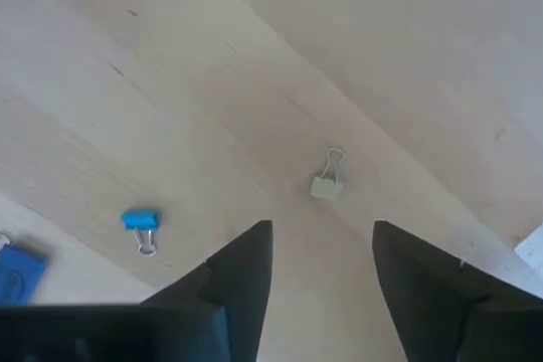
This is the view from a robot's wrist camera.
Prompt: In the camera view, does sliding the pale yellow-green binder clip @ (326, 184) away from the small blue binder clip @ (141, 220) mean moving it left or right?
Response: Right.

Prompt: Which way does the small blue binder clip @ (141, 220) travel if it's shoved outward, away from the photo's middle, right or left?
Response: Left.

